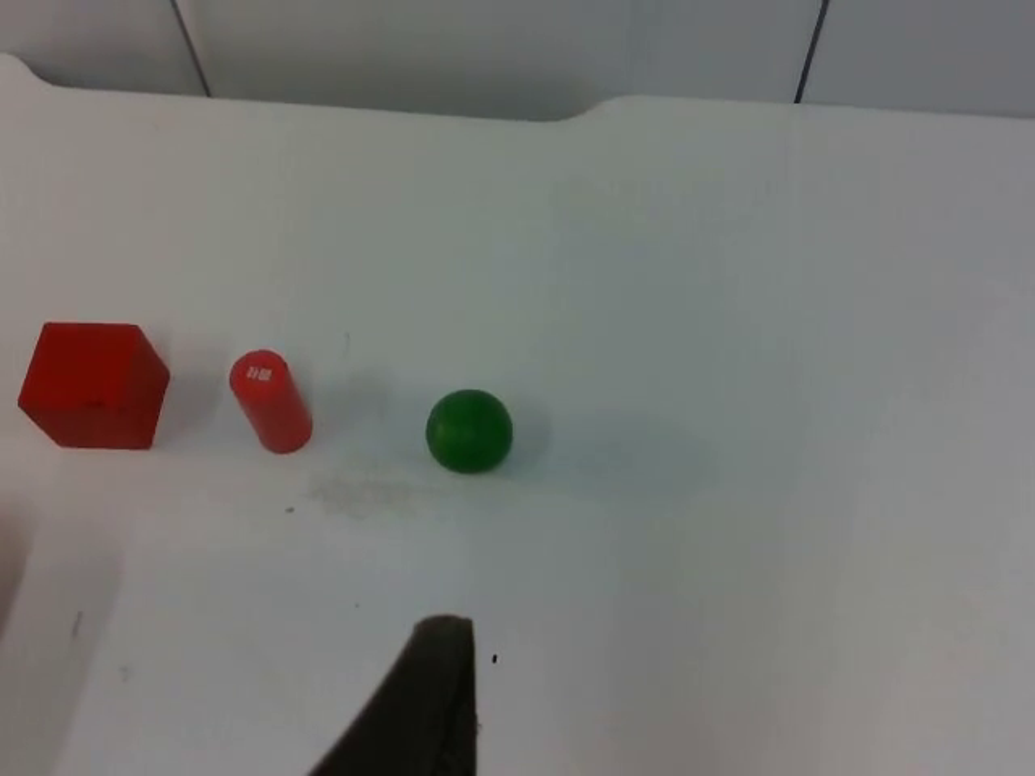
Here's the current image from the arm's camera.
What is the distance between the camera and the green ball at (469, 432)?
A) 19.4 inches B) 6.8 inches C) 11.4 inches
A
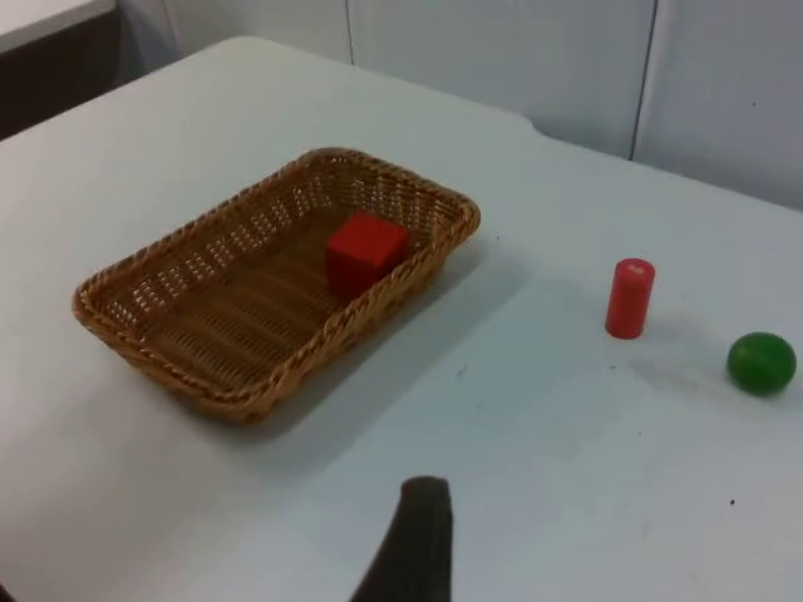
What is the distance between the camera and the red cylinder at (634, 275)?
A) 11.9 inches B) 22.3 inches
B
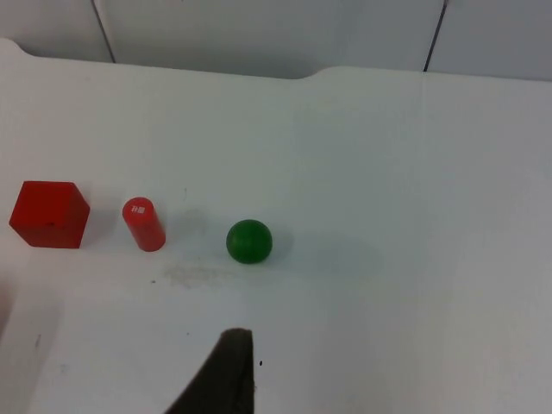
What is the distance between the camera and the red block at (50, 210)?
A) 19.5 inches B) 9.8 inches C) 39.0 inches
A
